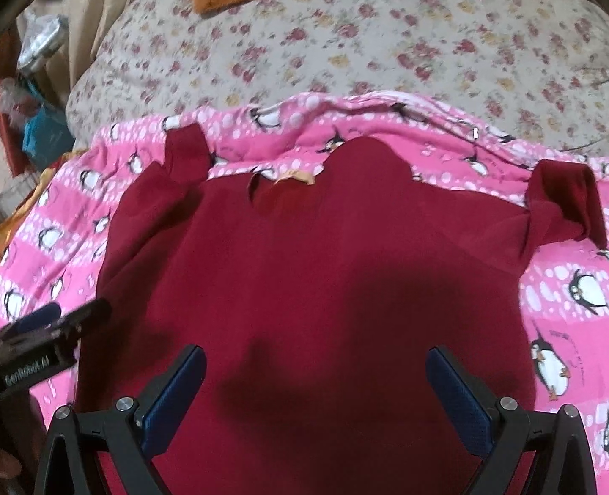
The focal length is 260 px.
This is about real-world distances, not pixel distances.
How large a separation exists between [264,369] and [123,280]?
14.7cm

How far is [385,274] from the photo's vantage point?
0.565 ft

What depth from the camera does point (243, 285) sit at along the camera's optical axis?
18.9 cm

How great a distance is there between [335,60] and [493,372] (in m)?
0.405

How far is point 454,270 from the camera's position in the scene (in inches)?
6.43

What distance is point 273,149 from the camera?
0.352 metres

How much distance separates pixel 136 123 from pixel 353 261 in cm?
49.3

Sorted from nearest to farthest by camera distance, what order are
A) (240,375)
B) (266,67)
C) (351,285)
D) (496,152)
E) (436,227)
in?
1. (240,375)
2. (351,285)
3. (436,227)
4. (496,152)
5. (266,67)

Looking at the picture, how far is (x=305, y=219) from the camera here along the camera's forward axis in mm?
242

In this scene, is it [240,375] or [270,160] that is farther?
[270,160]

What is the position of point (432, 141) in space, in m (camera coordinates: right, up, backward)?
(0.164, 0.142, -0.292)

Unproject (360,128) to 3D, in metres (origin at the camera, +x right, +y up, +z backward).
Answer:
(0.072, 0.157, -0.311)

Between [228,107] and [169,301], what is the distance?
0.329 m

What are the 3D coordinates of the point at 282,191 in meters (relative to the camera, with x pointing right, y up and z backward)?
(-0.025, 0.063, -0.290)

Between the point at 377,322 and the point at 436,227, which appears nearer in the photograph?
the point at 377,322

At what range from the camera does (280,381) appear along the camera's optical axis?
0.136 m

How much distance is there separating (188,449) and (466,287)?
8.27 inches

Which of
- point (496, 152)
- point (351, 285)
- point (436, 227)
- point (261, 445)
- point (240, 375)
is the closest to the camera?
point (261, 445)

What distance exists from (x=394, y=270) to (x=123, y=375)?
0.216m

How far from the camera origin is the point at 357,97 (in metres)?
0.298

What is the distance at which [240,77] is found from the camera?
348 millimetres

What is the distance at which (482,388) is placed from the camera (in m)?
0.065

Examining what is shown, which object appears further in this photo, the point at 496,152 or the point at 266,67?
the point at 266,67
